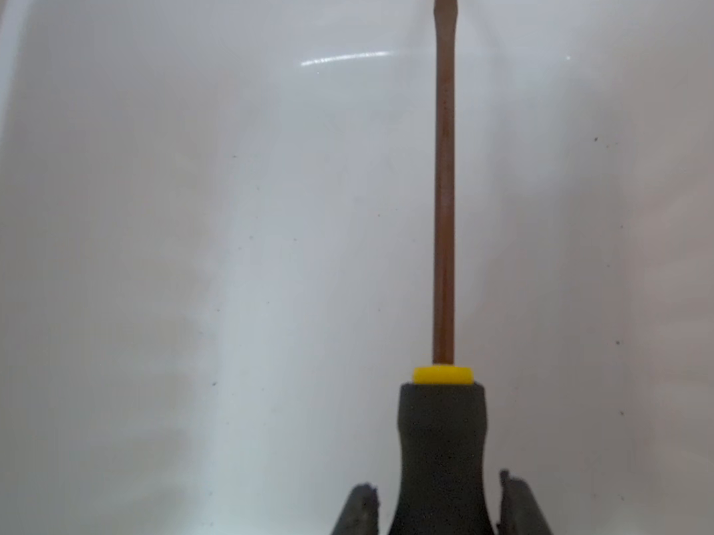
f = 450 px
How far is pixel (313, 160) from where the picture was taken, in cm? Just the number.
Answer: 14.8
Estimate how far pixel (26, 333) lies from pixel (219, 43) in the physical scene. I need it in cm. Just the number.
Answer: 8.6
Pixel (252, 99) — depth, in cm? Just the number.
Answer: 15.4
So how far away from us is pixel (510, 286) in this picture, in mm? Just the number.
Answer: 126
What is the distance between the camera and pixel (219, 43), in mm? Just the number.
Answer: 140
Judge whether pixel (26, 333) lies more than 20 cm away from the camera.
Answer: No
